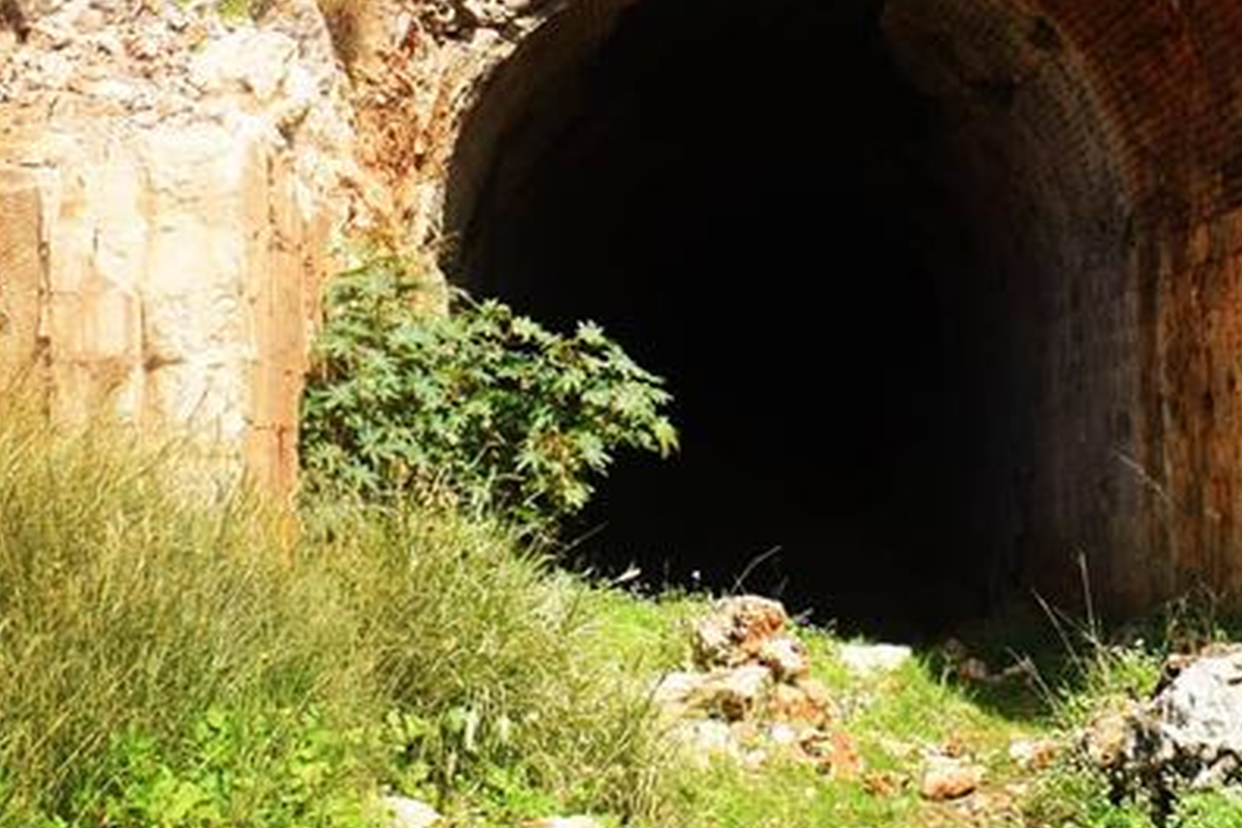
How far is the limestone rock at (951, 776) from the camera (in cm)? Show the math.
Edge pixels: (920, 779), (982, 779)
True size ≈ 24.1 cm
Apparent size = 982 − 920 = 62 px
Focal length ≈ 1840 px
Depth = focal length × true size / apparent size = 1840 × 24.1 / 62 = 715.2 cm
